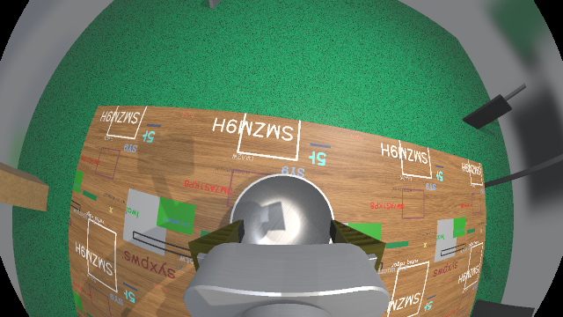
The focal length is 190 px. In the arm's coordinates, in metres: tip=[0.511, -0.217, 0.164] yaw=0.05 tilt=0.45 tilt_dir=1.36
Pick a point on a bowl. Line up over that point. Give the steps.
Bowl: at (283, 211)
Where the gripper would land: (277, 221)
Error right in the image ≈ 0.010 m
Error up in the image ≈ 0.017 m
Image right, in the arm's axes = (cos(yaw), sin(yaw)) = (cos(0.05), sin(0.05)) = (0.999, 0.050)
Image up, in the arm's axes = (-sin(yaw), cos(yaw)) = (-0.050, 0.999)
Move = error right × image right + error up × image up = 0.010 × (0.999, 0.050) + 0.017 × (-0.050, 0.999) = (0.009, 0.017) m
New position = tip + move = (0.511, -0.217) + (0.009, 0.017) = (0.520, -0.200) m
Distance to move = √(0.009² + 0.017²) = 0.019 m
Lined up before the move (within 0.02 m)? 0.019 < 0.02, so yes
